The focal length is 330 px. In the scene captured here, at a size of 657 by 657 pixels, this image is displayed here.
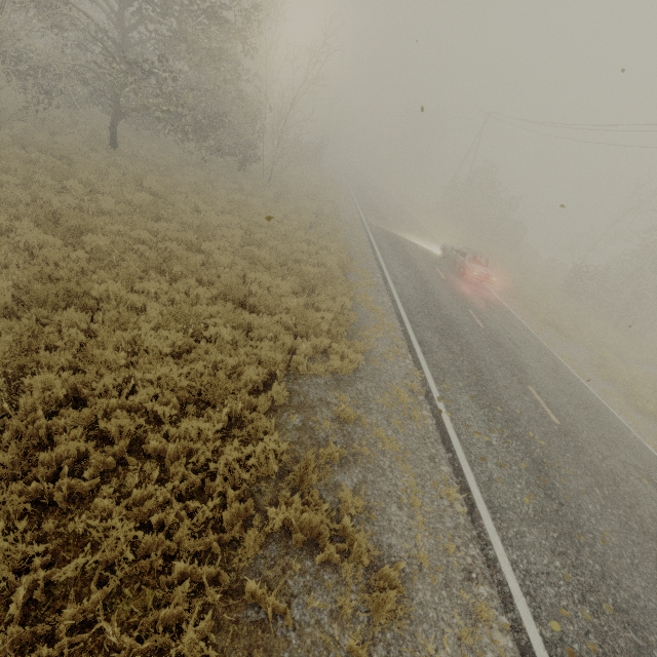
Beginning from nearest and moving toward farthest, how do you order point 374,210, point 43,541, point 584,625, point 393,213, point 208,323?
point 43,541 < point 584,625 < point 208,323 < point 374,210 < point 393,213

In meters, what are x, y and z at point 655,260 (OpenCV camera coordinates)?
(20.19, -4.21, 20.28)

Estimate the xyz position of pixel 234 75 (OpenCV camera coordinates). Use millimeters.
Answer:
(-5647, -15214, 19750)

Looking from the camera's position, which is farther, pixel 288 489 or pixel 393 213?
pixel 393 213

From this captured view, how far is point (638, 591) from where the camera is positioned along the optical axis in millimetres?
5305

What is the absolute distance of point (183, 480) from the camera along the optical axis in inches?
189

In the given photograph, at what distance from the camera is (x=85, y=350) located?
5898mm

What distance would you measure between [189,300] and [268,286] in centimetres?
272

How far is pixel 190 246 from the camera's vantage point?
33.9 ft

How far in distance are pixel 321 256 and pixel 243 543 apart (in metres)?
11.3

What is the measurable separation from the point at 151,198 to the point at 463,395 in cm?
1255

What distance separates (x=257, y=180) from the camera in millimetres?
21328

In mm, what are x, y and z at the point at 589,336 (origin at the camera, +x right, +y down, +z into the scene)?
(14465, 426, 18188)

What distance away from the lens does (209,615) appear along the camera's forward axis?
3.39 metres

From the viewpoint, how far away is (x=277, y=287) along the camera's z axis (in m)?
10.1

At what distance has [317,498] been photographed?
15.9ft

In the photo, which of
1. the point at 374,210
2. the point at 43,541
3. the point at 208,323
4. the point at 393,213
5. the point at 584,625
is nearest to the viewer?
the point at 43,541

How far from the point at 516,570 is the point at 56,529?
6.30m

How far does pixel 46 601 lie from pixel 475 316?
46.9 feet

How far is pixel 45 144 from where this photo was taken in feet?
43.5

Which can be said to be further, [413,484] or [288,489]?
[413,484]

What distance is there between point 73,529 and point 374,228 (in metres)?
21.5

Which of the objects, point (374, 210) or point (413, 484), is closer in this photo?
point (413, 484)
